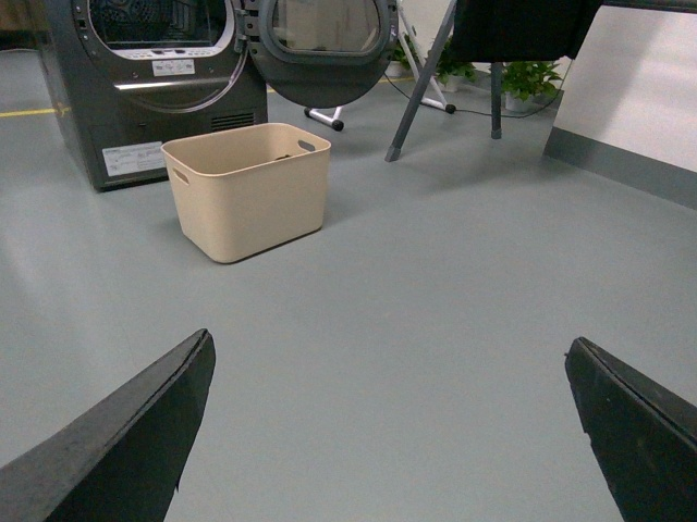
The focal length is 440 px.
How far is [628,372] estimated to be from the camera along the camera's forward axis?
85 millimetres

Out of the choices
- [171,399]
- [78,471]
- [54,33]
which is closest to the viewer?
[78,471]

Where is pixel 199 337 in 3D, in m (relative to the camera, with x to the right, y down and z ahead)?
(-0.032, 0.015, 0.094)

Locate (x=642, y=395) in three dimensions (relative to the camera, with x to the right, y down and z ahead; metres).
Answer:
(0.053, 0.023, 0.078)

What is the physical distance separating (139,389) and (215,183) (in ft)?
2.971

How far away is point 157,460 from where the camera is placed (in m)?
0.077

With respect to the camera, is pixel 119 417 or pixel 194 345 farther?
pixel 194 345

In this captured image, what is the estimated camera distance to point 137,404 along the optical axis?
0.239 ft

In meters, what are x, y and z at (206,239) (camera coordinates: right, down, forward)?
(-0.332, -0.065, 1.016)

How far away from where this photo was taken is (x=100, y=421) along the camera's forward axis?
0.069m

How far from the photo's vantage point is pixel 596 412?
3.43 inches

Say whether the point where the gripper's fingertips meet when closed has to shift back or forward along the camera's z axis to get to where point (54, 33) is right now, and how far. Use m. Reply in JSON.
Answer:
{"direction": "forward", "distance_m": 0.969}

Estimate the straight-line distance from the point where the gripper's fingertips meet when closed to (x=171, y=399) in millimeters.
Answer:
49

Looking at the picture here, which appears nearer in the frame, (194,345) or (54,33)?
(194,345)

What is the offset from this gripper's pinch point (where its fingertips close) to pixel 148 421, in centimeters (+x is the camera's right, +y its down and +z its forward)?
(-4.4, 0.8, -2.9)

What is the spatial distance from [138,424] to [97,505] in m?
0.012

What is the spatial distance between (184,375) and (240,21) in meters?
1.474

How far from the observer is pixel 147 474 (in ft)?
0.243

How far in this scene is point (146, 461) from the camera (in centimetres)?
7.4

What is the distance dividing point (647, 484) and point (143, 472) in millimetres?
88

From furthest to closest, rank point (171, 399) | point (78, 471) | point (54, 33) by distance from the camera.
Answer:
point (54, 33)
point (171, 399)
point (78, 471)

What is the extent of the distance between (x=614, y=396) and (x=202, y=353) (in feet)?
0.275

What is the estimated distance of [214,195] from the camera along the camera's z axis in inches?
36.86

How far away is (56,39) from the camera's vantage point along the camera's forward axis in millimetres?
1077

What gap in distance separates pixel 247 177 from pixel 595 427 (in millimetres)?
942
